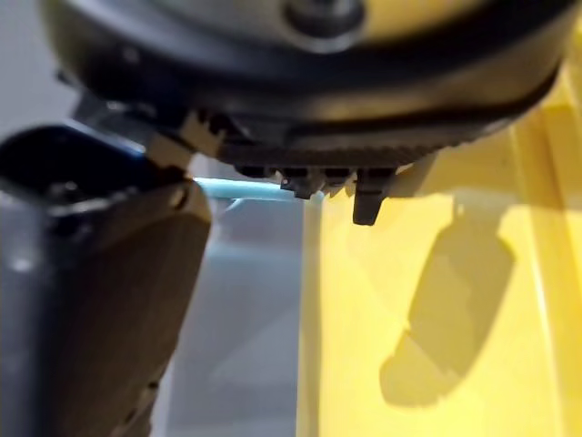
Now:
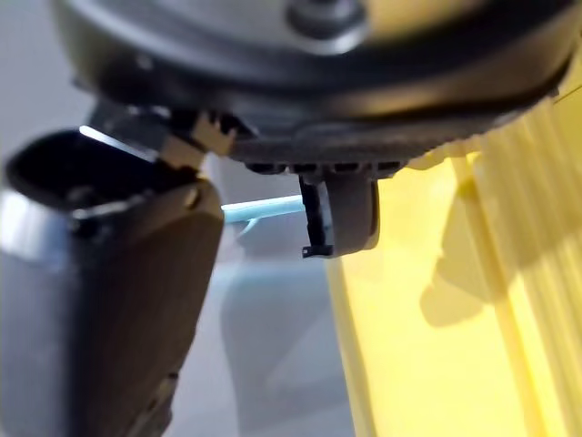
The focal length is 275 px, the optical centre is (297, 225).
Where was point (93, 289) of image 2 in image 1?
on the gripper
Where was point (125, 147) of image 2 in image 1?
moved
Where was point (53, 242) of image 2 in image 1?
moved
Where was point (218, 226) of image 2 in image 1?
on the gripper
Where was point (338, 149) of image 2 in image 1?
on the gripper
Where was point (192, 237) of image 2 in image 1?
on the gripper
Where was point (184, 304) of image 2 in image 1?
on the gripper
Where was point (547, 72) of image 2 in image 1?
on the gripper
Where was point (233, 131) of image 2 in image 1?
on the gripper
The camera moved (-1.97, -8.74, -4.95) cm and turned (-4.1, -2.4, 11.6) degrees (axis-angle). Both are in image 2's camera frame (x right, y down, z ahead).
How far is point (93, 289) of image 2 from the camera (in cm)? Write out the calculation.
Match in image 1: it moves with the camera, so can't triangulate
Depth by eye ≈ 4.5 cm
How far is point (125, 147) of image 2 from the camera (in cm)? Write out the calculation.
Match in image 1: it moved, so can't triangulate
Depth by eye ≈ 5.1 cm
